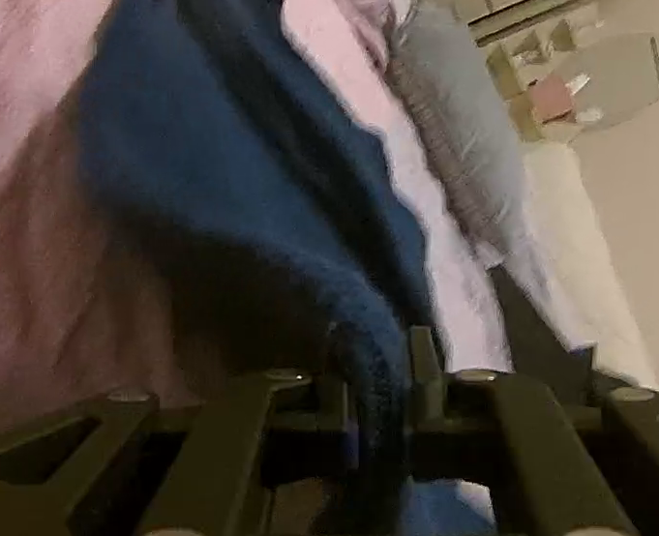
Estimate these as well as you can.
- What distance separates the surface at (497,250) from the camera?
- Around 120 centimetres.
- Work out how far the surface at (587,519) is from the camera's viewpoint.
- Approximately 7 centimetres.
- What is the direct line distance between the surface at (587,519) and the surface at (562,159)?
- The distance is about 212 centimetres.
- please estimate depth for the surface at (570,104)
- Roughly 227 centimetres from the viewpoint.
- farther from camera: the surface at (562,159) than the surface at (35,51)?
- yes
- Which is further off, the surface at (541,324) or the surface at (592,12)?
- The surface at (592,12), it's more distant.
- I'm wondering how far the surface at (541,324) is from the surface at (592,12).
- I'd say 171 centimetres.
